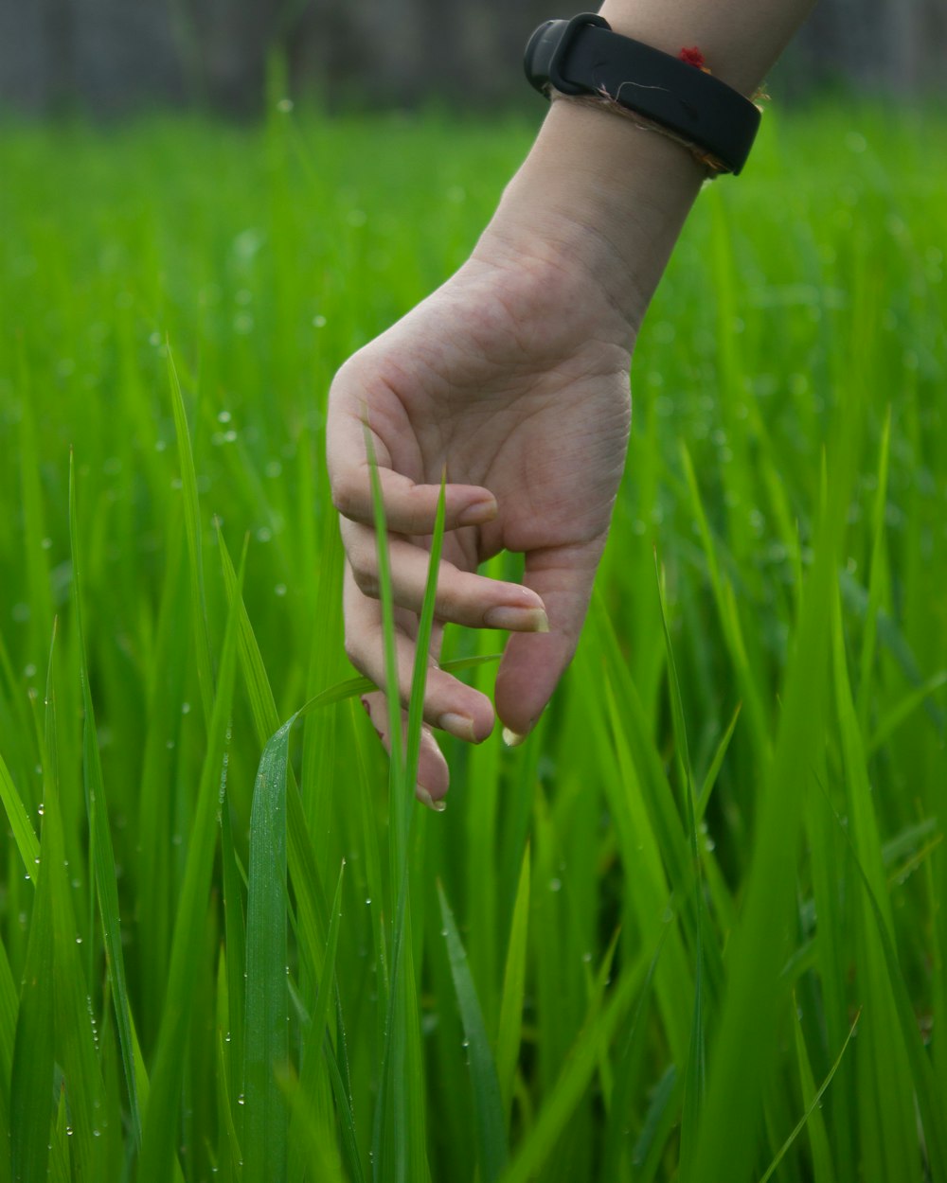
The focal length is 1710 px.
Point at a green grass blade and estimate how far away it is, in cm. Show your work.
Position in the image: (102, 834)
Edges: (69, 465), (135, 1141)
Span in pixels = √((135 − 69)² + (1141 − 465)²) = 679 px
True span ≈ 15.9 cm
Depth = focal length × true span / span in pixels = 1710 × 15.9 / 679 = 40.0 cm
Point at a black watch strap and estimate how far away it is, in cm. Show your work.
Position in the image: (642, 84)
Edges: (533, 34), (756, 133)
Span in pixels = √((756 − 533)² + (133 − 34)²) = 244 px
True span ≈ 7.0 cm
Depth = focal length × true span / span in pixels = 1710 × 7.0 / 244 = 49.1 cm
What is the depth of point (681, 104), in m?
0.480
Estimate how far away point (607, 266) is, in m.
0.494
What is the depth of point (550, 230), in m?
0.489
